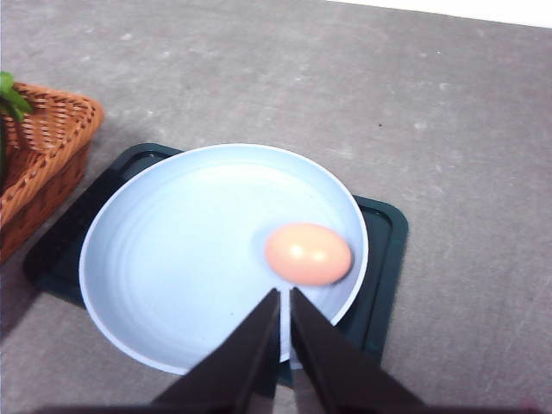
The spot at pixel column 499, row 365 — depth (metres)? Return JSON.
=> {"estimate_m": 0.247}
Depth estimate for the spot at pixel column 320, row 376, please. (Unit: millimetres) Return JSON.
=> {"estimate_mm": 73}
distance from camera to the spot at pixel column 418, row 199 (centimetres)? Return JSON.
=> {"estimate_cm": 33.8}
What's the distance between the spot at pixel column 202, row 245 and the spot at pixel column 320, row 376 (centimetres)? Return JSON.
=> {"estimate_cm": 23.7}
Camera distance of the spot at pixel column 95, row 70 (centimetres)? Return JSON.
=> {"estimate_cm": 48.1}
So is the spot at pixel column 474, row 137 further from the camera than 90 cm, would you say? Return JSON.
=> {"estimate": false}
